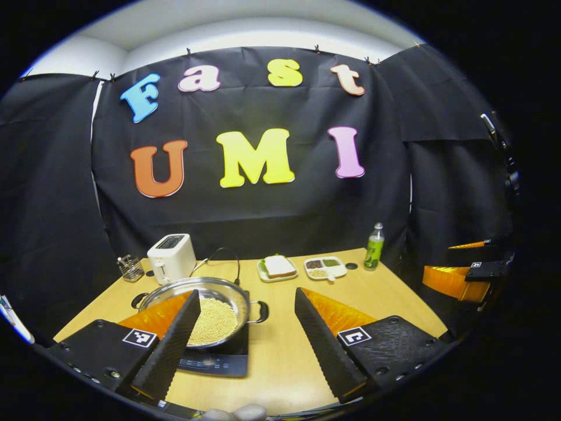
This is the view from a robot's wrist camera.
Q: How far away does pixel column 287, row 84 sit from the point where this was shot? Measure in centimetres. Number only.
A: 79.3
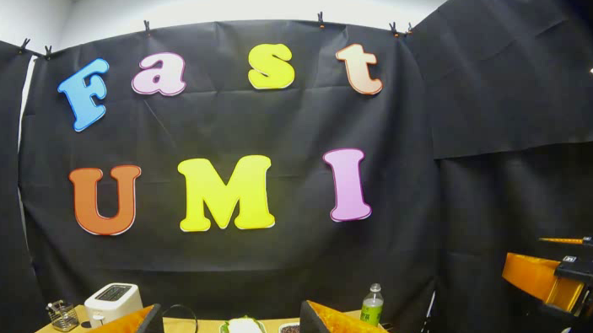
Q: How far away does pixel column 54, row 122 sit from the point where this was shot? Measure in centimetres. Number only.
A: 79.1
